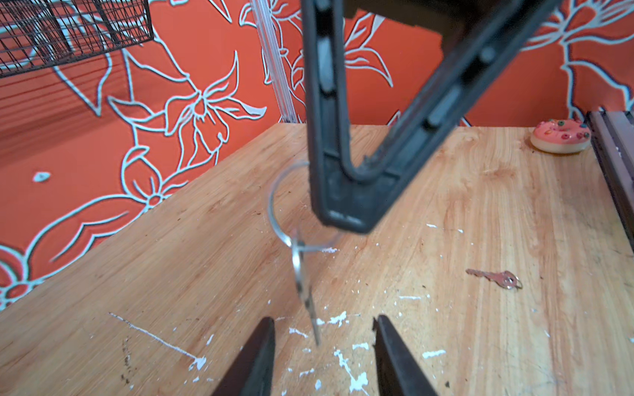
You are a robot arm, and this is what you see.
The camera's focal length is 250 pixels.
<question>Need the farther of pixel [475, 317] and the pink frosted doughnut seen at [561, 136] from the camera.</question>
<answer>The pink frosted doughnut seen at [561, 136].</answer>
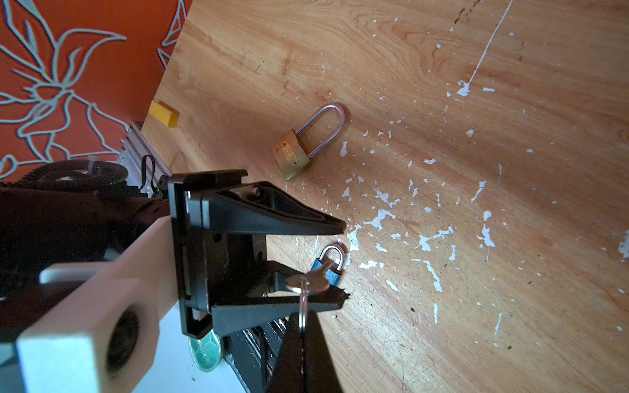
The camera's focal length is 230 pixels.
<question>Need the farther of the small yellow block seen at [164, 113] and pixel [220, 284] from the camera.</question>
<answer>The small yellow block seen at [164, 113].</answer>
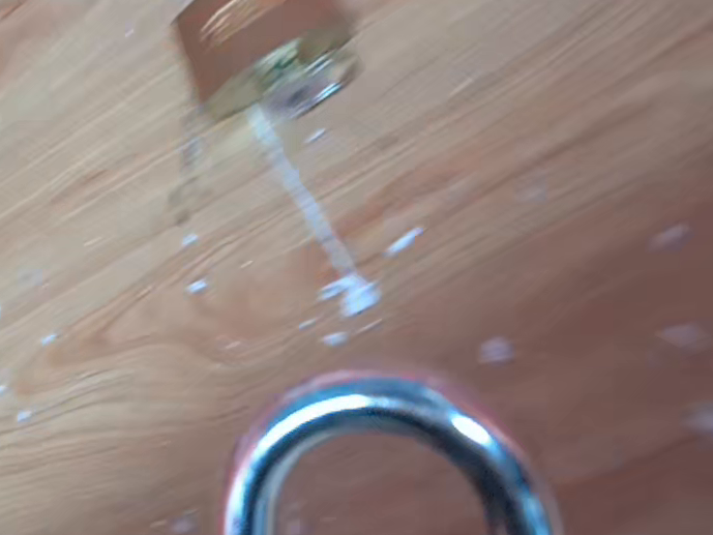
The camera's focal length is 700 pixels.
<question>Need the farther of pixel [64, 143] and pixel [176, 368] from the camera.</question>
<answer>Pixel [64, 143].</answer>
